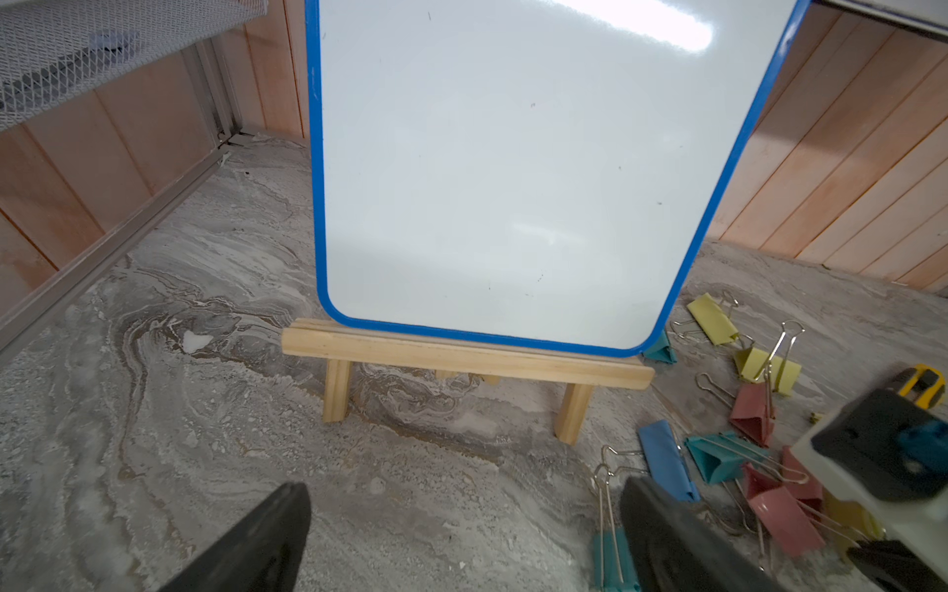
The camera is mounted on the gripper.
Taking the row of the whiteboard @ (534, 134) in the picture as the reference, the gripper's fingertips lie below it.
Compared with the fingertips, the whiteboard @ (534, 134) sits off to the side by 3 centimeters to the right.
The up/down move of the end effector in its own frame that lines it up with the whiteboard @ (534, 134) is 8 centimeters up.
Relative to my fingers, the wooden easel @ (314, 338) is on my left.
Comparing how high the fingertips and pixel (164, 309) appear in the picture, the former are lower.
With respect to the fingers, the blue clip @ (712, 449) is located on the right.
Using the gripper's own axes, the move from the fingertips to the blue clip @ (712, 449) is 20 centimeters to the right, 13 centimeters down and 13 centimeters forward.
